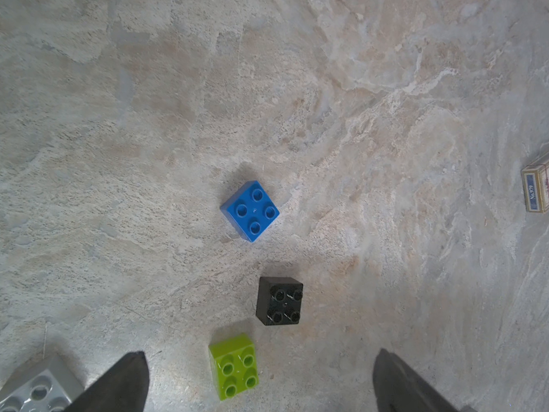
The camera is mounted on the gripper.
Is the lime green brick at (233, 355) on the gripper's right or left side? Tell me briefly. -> left
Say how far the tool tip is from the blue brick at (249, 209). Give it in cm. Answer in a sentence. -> The gap is 11.5 cm.
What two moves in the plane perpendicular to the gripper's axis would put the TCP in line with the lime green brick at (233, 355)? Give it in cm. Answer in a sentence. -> Move 2.0 cm to the left and 9.3 cm down.
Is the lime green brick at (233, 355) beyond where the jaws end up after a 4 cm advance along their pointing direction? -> yes
